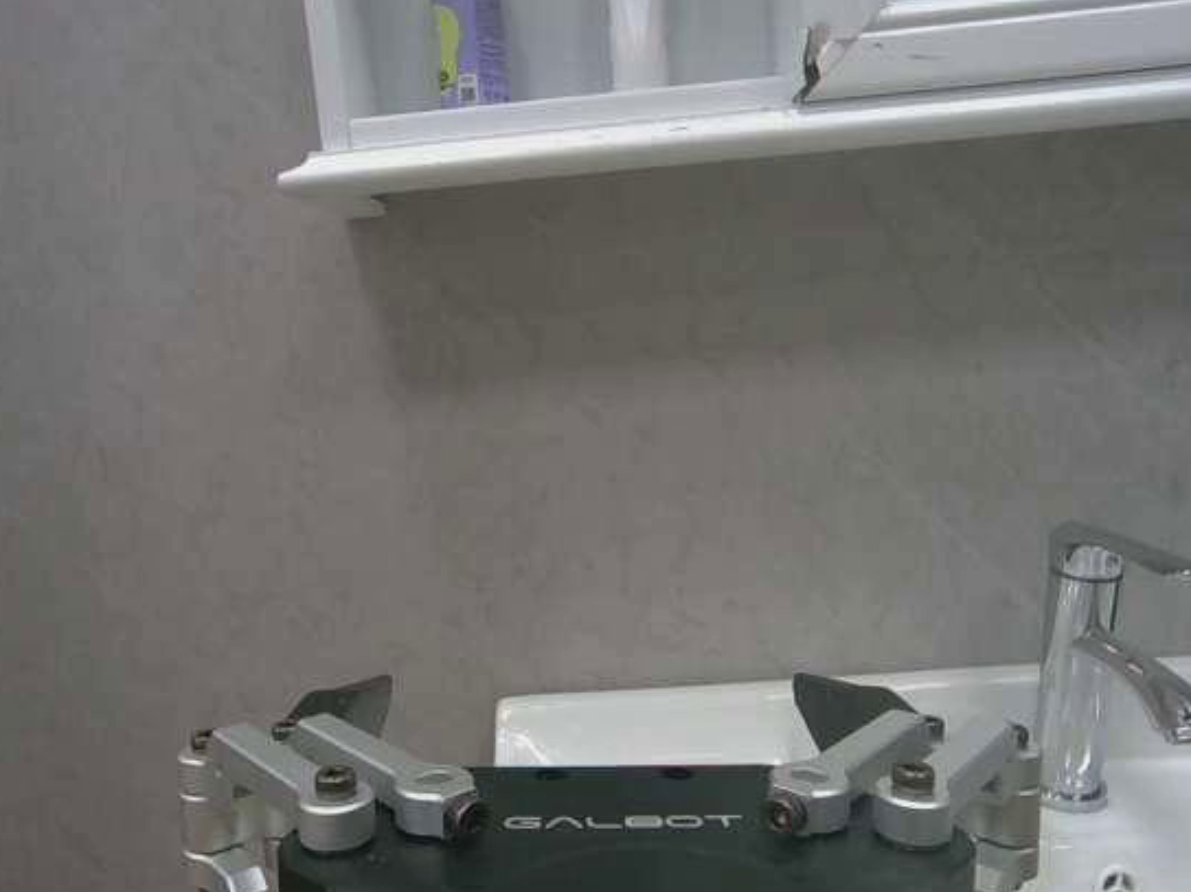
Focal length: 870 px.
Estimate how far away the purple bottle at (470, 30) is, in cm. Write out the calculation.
Real size ≈ 3.9 cm
Opposite edges: (439, 33), (502, 27)
Apparent size = √((502 − 439)² + (33 − 27)²) = 63 px
Distance from the camera = focal length × real size ÷ apparent size = 870 × 3.9 ÷ 63 = 53.9 cm
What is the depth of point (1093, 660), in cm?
54.7
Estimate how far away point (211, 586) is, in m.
0.683
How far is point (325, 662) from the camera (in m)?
0.689
